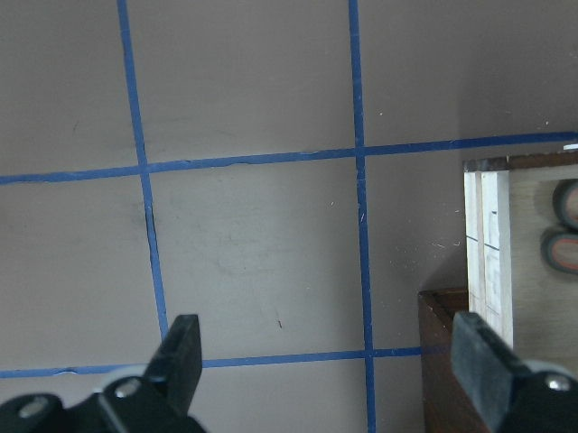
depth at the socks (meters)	no socks in view
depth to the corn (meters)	no corn in this image
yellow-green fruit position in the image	yellow-green fruit not visible
